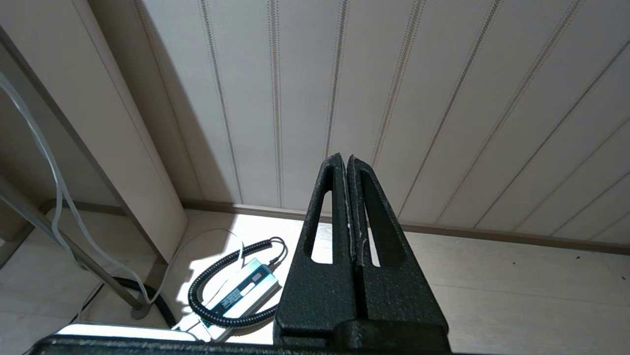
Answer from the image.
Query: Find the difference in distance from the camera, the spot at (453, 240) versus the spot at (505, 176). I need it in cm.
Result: Approximately 16.1 cm.
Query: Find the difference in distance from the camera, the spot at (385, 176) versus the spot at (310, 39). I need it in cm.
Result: Approximately 18.9 cm.
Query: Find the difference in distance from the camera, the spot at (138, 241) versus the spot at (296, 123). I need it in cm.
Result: Approximately 19.5 cm.
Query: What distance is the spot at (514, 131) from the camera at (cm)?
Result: Approximately 51.0 cm.
